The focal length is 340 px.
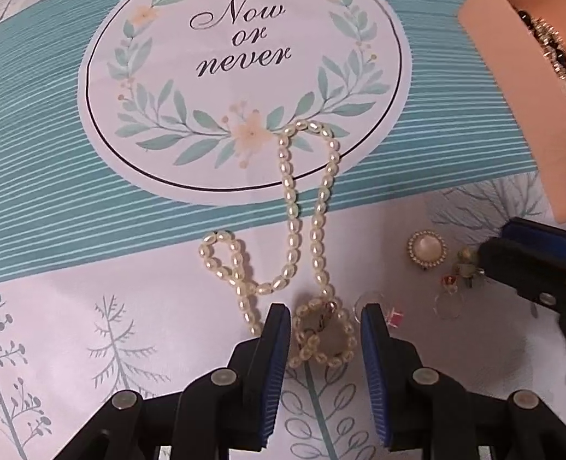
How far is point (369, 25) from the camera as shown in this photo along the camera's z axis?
178 millimetres

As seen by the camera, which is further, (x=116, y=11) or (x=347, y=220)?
(x=116, y=11)

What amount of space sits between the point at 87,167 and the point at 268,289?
0.373ft

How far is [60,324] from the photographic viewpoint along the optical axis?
0.14 metres

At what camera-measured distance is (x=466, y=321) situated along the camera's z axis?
5.71 inches

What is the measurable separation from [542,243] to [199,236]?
150 millimetres

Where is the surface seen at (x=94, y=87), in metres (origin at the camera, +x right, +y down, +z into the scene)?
(-0.114, -0.081, 0.163)

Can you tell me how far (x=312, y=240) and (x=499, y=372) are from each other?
12.4 centimetres

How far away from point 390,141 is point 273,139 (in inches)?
2.35

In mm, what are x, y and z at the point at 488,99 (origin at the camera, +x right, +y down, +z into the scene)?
(128, -84, 172)

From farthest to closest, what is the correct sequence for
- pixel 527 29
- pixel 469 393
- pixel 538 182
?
1. pixel 538 182
2. pixel 527 29
3. pixel 469 393

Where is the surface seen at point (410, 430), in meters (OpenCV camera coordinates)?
(0.027, 0.045, 0.061)

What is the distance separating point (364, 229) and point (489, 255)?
0.192ft

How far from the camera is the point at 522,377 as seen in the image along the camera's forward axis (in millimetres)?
139

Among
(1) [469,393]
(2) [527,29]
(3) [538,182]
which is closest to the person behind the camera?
(1) [469,393]

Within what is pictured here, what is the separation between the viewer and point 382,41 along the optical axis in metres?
0.17

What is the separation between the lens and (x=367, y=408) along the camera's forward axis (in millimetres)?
136

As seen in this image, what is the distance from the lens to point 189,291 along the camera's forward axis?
14.4cm

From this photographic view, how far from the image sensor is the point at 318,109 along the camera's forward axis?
0.16m

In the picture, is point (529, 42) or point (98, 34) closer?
point (529, 42)

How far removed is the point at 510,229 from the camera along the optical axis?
12.4cm

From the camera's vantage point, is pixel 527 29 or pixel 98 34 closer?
pixel 527 29

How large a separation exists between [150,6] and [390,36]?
160 millimetres
